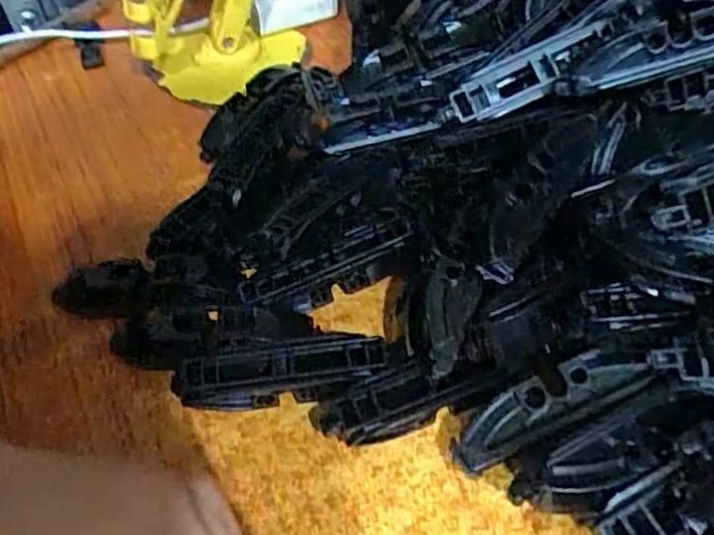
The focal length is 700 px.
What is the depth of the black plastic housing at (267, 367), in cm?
26.0
